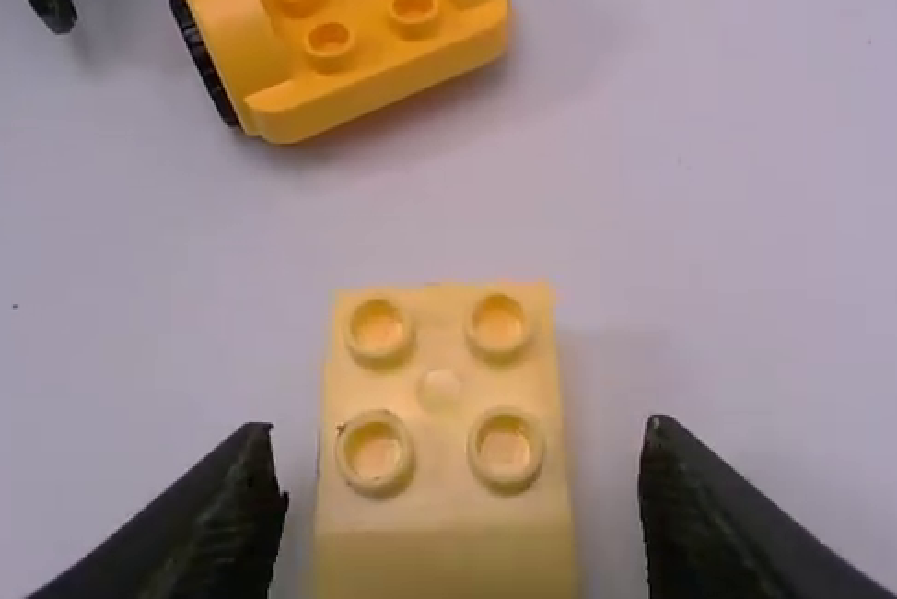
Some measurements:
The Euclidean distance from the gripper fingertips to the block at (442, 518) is 0.4in.
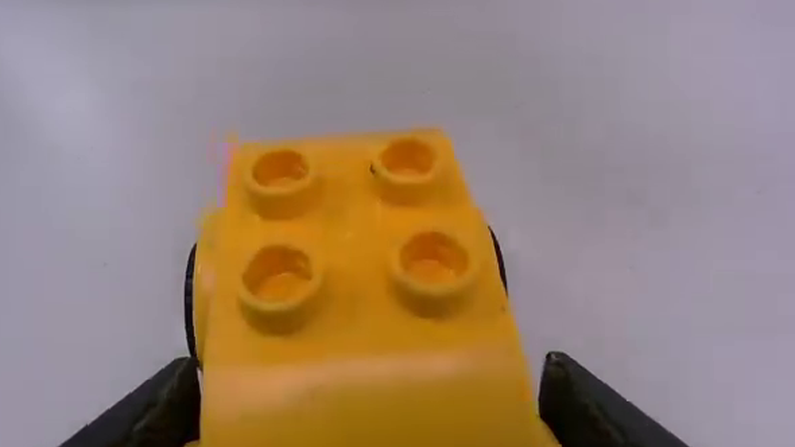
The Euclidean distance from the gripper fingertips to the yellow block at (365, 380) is 1.2in.
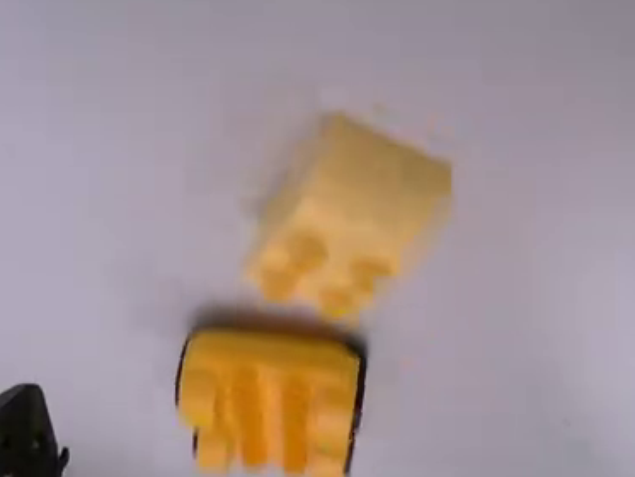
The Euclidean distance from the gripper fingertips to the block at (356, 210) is 2.2in.
